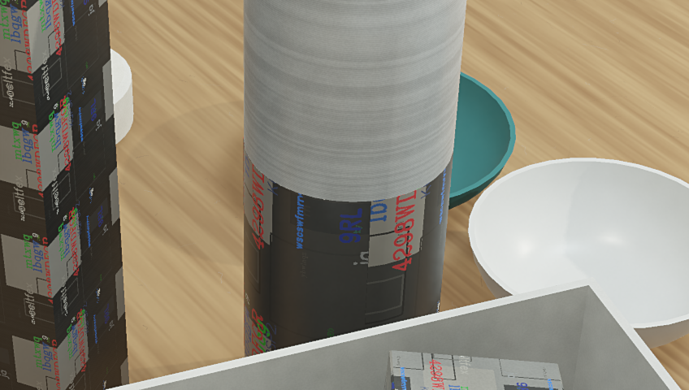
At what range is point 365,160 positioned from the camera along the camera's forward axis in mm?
663

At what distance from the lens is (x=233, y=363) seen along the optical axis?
64.8 centimetres

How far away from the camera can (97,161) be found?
0.689 m

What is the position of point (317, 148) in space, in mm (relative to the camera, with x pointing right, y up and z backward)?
(-11, 18, -662)

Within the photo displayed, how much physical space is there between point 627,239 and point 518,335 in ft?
0.716

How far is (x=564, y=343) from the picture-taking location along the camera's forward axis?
0.708 meters

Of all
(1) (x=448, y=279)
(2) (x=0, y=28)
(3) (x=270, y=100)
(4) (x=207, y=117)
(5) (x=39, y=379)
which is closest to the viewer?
(2) (x=0, y=28)

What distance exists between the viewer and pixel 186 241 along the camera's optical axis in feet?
2.953

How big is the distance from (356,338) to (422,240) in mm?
62

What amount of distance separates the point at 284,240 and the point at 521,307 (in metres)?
0.100

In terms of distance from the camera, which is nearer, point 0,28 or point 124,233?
point 0,28

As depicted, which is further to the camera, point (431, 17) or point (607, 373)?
point (607, 373)

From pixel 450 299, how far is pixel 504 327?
0.593ft

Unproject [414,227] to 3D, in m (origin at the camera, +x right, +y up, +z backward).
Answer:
(0.029, -0.014, -0.695)

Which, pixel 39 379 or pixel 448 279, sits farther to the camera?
pixel 448 279

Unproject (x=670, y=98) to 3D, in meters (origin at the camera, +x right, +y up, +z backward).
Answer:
(0.198, 0.058, -1.028)

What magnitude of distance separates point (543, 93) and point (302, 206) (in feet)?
1.246

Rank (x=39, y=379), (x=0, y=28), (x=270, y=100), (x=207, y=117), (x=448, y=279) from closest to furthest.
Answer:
(x=0, y=28)
(x=270, y=100)
(x=39, y=379)
(x=448, y=279)
(x=207, y=117)

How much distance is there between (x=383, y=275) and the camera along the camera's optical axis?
2.299 ft

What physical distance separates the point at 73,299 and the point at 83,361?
3.8 centimetres

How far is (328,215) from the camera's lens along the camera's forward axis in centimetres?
68.0

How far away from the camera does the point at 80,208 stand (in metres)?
0.684

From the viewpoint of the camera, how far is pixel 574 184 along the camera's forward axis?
899 mm
